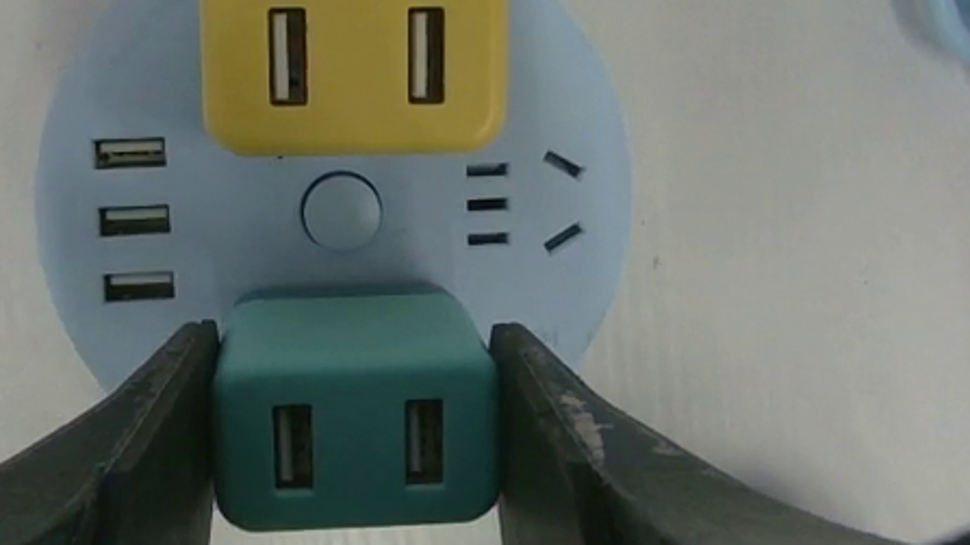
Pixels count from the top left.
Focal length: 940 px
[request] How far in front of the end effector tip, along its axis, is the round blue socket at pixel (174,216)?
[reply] 0.025 meters
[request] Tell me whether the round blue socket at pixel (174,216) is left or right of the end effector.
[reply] left
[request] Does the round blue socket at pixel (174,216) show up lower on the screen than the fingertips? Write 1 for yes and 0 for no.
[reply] 0
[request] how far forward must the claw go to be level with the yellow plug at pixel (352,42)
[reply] 0.027 meters
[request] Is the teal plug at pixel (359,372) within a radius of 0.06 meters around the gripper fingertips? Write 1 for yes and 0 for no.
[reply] 1
